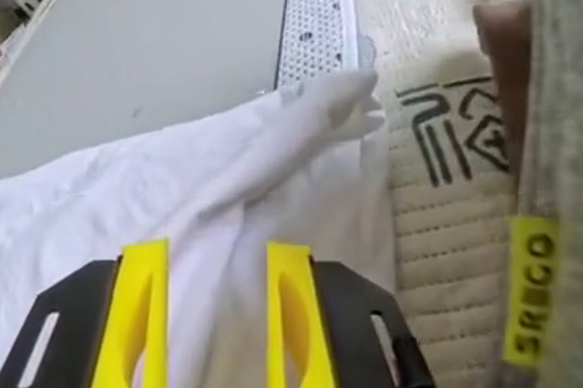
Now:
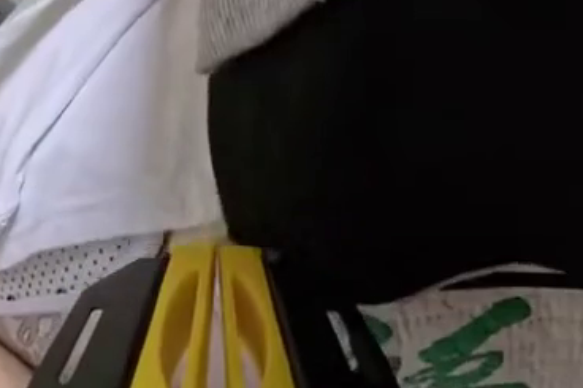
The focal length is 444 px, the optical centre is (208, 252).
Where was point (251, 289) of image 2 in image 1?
moved
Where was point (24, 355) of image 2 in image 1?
out of view
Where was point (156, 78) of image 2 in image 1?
out of view
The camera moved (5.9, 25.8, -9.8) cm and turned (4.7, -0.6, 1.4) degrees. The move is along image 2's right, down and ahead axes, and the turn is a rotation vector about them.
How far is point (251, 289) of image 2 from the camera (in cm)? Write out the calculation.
Same point in image 1: it moved, so can't triangulate
Depth: about 10.3 cm
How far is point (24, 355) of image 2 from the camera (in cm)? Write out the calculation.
Same point in image 1: out of view, so can't triangulate
Depth: about 31.8 cm
